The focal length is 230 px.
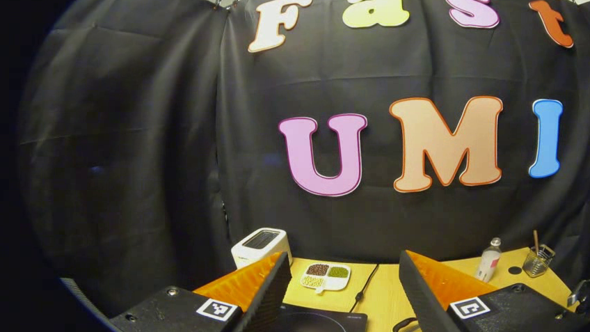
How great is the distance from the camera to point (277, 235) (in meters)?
0.734

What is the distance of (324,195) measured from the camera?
0.697 metres

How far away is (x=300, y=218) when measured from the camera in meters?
0.759

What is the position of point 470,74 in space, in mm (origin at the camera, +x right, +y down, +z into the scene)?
(478, -294, 426)

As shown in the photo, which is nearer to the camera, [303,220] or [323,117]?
[323,117]

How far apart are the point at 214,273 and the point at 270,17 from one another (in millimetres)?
1219

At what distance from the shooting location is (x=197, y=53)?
75.1 cm

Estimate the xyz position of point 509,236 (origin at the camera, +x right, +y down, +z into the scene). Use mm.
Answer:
(720, 306, 462)

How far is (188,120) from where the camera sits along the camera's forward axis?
2.516 ft

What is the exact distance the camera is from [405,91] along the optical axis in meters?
0.528

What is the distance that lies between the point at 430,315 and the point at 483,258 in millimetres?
591

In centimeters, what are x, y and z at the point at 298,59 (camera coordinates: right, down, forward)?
(-0.6, -40.3, 67.0)

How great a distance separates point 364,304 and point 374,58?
0.816 m

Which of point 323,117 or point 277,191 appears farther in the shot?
point 277,191

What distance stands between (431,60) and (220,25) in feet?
3.023

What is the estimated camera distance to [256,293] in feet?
0.335

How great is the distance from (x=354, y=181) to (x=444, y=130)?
31.4cm

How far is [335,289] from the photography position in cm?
57.4

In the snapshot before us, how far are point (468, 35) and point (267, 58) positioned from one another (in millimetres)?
696

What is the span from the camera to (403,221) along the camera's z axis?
611 millimetres

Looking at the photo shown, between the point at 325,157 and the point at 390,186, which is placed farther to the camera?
the point at 325,157
